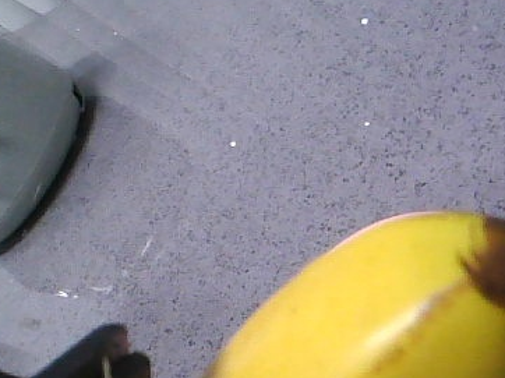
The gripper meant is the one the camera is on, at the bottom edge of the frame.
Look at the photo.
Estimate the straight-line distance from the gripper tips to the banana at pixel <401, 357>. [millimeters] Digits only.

36

